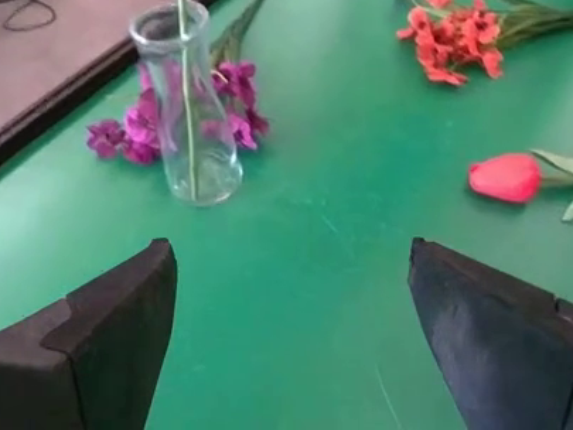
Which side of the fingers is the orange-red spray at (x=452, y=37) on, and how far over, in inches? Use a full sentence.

Relative to the jaws, the side-to-side position of the orange-red spray at (x=452, y=37) is 6.6 in right.

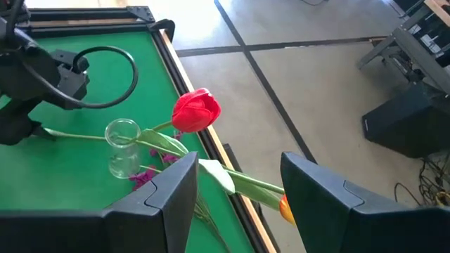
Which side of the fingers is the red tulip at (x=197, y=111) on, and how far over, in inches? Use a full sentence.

Relative to the jaws, the side-to-side position of the red tulip at (x=197, y=111) is 1.2 in left.

